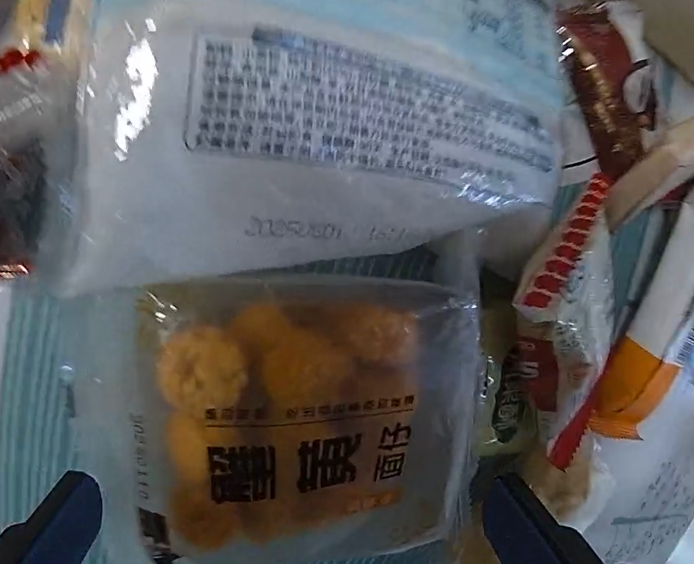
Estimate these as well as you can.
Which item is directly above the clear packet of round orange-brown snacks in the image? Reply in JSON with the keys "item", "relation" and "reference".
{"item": "white plastic package with a printed text panel", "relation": "directly above in the image", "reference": "clear packet of round orange-brown snacks"}
What depth does the camera see the spot at pixel x=323, y=146 at (mm)? Answer in JSON.
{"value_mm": 90}
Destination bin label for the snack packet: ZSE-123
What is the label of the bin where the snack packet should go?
The snack packet should go in the bin labelled ZSE-123.
Of the spot at pixel x=348, y=85 and the spot at pixel x=549, y=80, which has the smaller depth? Answer in JSON.
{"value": "spot at pixel x=348, y=85"}
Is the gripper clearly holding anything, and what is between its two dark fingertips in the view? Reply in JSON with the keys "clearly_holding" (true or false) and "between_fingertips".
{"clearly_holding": false, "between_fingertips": "clear packet of round orange-brown snacks"}
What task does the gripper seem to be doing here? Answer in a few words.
Picking up packaged snacks
Say the depth of the spot at pixel x=81, y=316. Measure in mm. Answer in JSON.
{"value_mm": 123}
Which is nearer to the camera, would you say: the fried-ball packet at x=290, y=417 or the spot at pixel x=464, y=239? Answer in JSON.
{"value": "fried-ball packet at x=290, y=417"}
